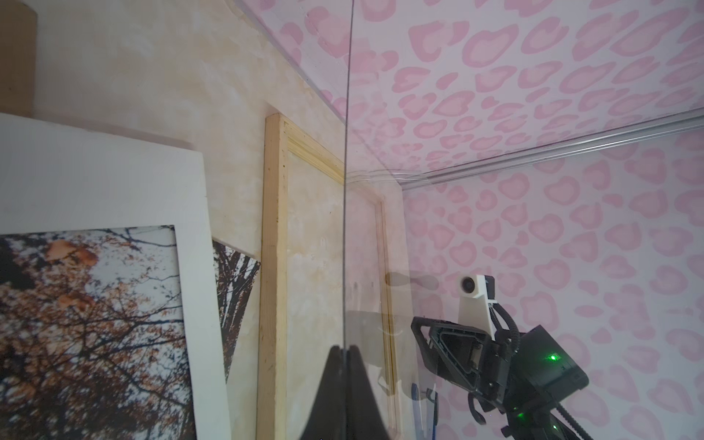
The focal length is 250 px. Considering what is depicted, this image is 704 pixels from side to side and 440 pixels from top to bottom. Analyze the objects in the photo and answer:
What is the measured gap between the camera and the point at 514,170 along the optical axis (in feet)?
2.300

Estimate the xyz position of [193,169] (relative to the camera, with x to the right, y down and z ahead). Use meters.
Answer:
(-0.113, -0.035, 0.188)

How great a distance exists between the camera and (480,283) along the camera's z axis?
34.0cm

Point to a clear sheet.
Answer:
(347, 191)

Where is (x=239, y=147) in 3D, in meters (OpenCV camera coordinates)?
(-0.097, -0.064, 0.234)

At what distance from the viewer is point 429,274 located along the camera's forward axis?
76.5 cm

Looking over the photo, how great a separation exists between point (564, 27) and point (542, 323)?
0.601 meters

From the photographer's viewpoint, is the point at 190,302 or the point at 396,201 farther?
the point at 396,201

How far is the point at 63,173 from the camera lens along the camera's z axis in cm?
12.7

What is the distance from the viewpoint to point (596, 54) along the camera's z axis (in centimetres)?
39.4

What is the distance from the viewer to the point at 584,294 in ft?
1.959

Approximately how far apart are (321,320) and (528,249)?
0.631 meters

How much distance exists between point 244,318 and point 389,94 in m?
0.409

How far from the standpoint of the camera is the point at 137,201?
0.500 feet

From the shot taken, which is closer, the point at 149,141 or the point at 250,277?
the point at 149,141

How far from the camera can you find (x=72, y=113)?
13.5 centimetres

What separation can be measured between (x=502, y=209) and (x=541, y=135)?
19.4 cm

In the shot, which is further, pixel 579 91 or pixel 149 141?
pixel 579 91
